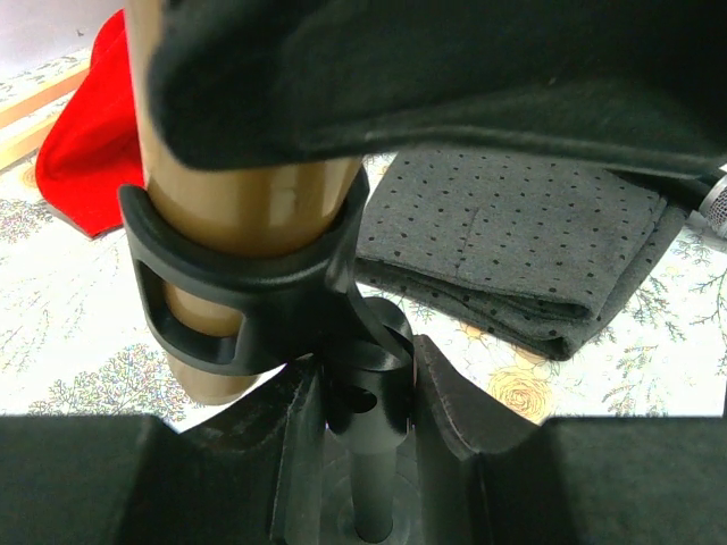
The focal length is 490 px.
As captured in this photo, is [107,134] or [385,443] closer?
[385,443]

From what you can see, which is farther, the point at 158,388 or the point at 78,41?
the point at 78,41

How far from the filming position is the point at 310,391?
0.098m

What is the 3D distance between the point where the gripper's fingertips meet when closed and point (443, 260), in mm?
179

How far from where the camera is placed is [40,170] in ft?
1.238

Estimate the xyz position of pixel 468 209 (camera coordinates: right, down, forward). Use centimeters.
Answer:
(8.2, -4.9, 37.7)

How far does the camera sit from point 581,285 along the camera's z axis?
0.300 m

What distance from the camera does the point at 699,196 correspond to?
0.374m

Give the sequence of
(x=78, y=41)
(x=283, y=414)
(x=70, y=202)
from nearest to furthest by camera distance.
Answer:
1. (x=283, y=414)
2. (x=70, y=202)
3. (x=78, y=41)

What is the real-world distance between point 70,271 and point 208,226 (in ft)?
1.042

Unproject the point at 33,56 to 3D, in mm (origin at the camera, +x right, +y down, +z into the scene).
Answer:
(-374, -245, 565)

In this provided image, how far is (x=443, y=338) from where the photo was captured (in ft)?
1.015

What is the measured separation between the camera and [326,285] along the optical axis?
9.3 cm

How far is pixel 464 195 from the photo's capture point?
38.7 cm

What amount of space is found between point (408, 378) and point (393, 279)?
0.715 feet

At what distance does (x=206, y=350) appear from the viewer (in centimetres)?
10.1

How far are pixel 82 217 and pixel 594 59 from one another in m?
0.391

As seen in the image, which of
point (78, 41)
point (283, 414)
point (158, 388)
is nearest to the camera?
point (283, 414)

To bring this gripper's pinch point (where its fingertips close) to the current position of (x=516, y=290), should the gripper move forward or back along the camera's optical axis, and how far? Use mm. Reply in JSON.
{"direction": "forward", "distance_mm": 147}

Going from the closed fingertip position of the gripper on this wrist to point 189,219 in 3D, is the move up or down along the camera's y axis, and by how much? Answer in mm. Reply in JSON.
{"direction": "up", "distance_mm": 29}

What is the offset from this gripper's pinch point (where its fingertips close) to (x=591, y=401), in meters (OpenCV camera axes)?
(0.131, 0.056, 0.131)

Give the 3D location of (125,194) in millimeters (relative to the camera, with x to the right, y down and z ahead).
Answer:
(-41, -13, 85)

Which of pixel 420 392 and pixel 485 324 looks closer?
pixel 420 392

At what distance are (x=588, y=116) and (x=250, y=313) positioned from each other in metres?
0.062

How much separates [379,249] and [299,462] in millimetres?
252

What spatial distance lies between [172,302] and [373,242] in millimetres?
237

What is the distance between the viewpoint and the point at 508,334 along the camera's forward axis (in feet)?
1.004
